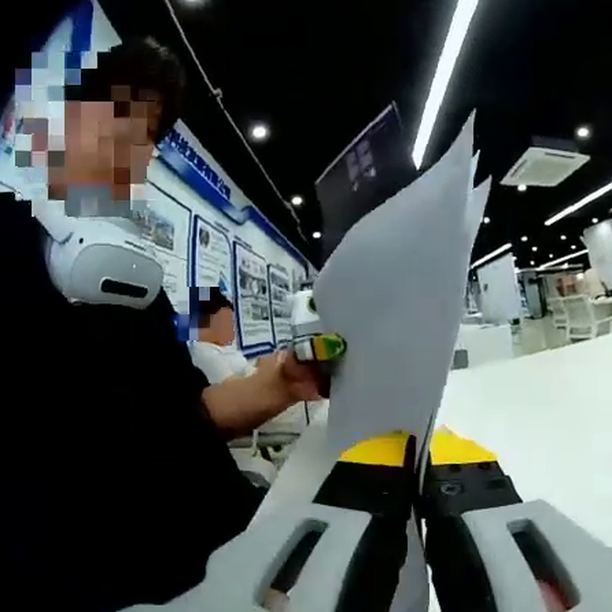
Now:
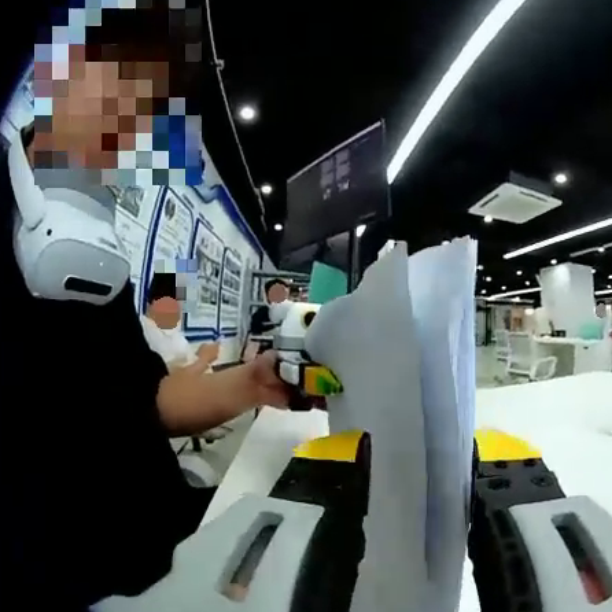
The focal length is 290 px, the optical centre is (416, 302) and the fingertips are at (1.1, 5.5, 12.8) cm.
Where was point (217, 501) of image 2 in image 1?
[264, 505]
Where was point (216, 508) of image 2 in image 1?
[261, 513]
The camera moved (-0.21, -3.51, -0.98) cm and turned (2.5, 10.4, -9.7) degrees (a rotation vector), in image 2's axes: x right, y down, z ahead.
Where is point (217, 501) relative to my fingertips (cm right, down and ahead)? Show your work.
Same point in image 1: (264, 505)
Lens distortion: too large to triangulate
Depth by eye ≈ 18.4 cm
Right of the camera ≈ -19.9 cm
Down from the camera ≈ 19.9 cm
Offset = (right, down, depth) - fingertips = (-19.9, 19.9, 18.4) - (1.1, 5.5, 12.8) = (-21.0, 14.4, 5.6) cm
Between the fingers? no
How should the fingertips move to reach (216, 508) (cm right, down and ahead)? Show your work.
Same point in image 1: (261, 513)
Lens distortion: too large to triangulate
Depth by eye ≈ 17.2 cm
Right of the camera ≈ -19.2 cm
Down from the camera ≈ 19.8 cm
Offset = (right, down, depth) - fingertips = (-19.2, 19.8, 17.2) - (1.1, 5.5, 12.8) = (-20.3, 14.3, 4.4) cm
Between the fingers? no
